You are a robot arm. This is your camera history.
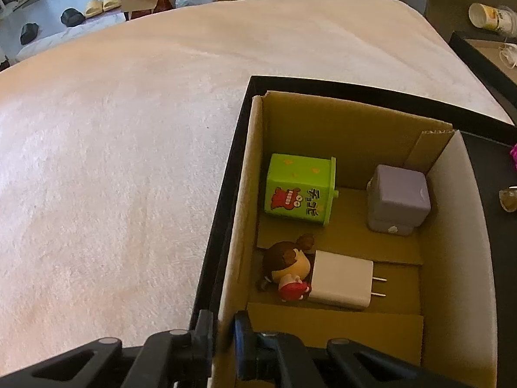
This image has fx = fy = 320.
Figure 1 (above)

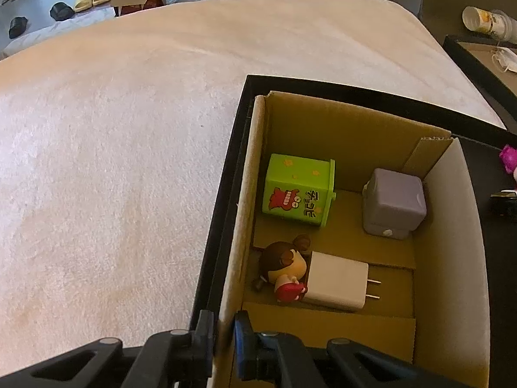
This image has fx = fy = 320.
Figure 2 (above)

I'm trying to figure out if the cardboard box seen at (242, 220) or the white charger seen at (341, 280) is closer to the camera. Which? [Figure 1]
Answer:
The cardboard box
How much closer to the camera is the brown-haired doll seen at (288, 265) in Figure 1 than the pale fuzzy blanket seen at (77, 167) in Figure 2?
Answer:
9.6 cm
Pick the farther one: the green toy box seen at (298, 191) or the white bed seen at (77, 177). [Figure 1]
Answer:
The white bed
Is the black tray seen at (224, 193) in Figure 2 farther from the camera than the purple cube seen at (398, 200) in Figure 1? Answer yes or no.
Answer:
Yes
